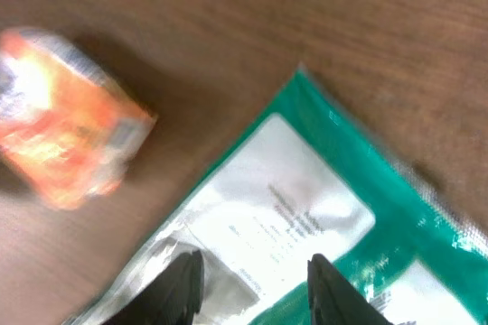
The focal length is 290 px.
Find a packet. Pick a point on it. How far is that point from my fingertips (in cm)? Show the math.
Where the fingertips would meet: at (247, 269), depth: about 9.5 cm
Packet: at (66, 126), depth: about 12.2 cm
Forward = object depth - fingertip depth = 12.2 - 9.5 = 2.7 cm
Right of the fingertips: about -7.6 cm
Down from the fingertips: about -4.9 cm
Straight-line distance = sqrt(forward^2 + right^2 + down^2) = sqrt(2.7^2 + (-7.6)^2 + (-4.9)^2) = 9.4 cm
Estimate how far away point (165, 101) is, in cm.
14.3
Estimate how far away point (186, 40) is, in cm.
13.7
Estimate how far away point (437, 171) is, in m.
0.120
